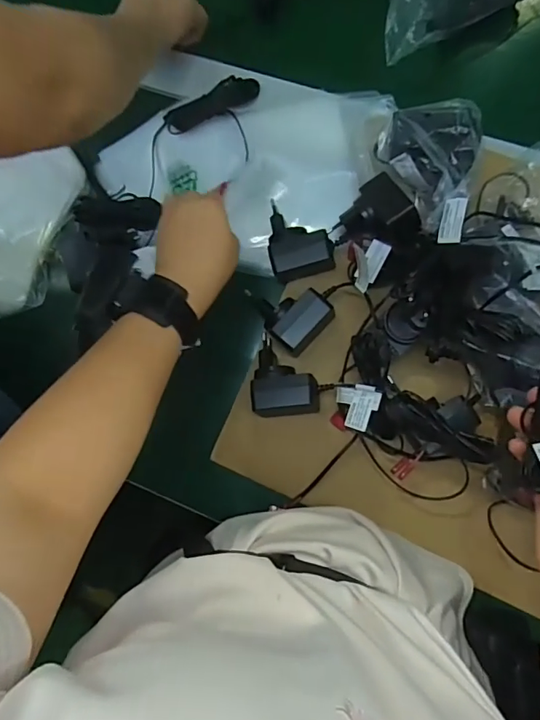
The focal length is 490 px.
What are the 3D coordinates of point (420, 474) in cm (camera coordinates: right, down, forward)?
(13.7, 10.5, 44.9)

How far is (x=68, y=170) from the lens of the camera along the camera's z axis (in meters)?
0.523

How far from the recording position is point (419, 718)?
20.0 centimetres

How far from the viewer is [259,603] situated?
0.267m

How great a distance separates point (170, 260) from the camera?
395mm

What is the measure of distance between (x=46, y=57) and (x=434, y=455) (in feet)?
1.354

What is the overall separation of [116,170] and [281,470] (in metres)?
0.366

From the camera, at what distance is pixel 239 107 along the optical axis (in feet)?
1.715

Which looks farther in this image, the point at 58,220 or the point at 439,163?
the point at 58,220

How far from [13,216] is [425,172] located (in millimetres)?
432

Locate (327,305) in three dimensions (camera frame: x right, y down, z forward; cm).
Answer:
(5.3, -5.0, 45.0)

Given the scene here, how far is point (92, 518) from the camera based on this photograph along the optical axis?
0.311 meters

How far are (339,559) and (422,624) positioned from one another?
0.213 ft

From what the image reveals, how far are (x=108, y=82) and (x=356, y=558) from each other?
0.376 metres

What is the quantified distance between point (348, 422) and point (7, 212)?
428mm

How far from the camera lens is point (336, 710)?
0.572 feet

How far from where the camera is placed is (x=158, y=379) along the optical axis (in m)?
0.360

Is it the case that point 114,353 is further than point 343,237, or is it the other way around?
point 343,237

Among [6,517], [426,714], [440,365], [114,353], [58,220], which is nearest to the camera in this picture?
[426,714]

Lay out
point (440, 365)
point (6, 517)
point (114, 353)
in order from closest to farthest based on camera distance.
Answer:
point (6, 517) → point (114, 353) → point (440, 365)

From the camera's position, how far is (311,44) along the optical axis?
0.574m

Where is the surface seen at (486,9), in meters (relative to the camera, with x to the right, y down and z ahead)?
(0.227, -0.368, 0.515)

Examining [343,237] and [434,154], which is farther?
[343,237]
